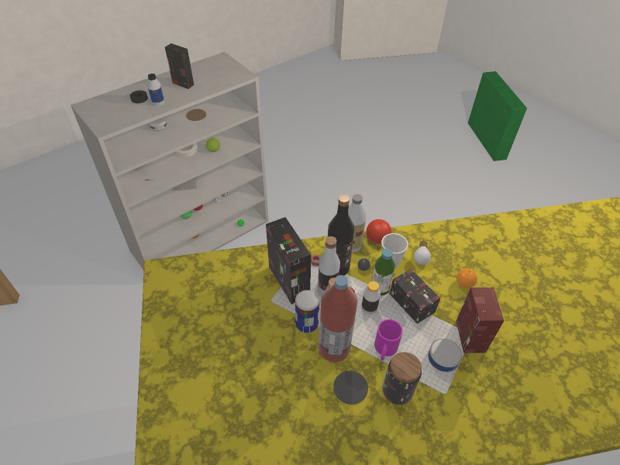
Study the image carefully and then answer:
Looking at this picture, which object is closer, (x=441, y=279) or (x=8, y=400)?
(x=441, y=279)

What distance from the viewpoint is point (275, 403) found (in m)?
1.242

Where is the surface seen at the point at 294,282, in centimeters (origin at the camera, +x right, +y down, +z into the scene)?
(-4.5, 14.0, 136.7)

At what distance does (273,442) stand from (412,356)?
0.395 meters

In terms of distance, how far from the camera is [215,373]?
129.4 centimetres

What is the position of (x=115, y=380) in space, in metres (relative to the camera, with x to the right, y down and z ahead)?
(-0.876, 0.666, 2.200)

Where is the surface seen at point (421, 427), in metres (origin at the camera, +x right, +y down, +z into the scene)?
(0.277, 0.482, 1.206)

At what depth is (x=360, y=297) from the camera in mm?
1460

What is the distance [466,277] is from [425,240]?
21.5cm

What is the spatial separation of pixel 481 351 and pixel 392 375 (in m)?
0.322

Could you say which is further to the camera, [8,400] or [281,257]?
[8,400]

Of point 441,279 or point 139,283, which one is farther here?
point 139,283

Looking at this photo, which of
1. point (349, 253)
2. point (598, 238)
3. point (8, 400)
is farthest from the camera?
point (8, 400)

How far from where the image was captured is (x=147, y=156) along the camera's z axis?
81.91 inches

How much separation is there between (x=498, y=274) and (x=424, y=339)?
35.7cm

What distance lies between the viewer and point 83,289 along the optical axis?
252.9 centimetres

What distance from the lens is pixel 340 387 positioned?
1268 mm

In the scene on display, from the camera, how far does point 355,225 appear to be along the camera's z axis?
1.487 m

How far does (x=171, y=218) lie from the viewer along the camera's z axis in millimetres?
2359

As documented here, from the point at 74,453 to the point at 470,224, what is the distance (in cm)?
180.3

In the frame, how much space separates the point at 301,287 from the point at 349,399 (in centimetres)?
33.5

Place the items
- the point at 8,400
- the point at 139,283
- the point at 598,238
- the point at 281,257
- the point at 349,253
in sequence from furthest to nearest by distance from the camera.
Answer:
the point at 139,283 > the point at 8,400 > the point at 598,238 > the point at 349,253 > the point at 281,257

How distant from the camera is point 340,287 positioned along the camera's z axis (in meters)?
1.114
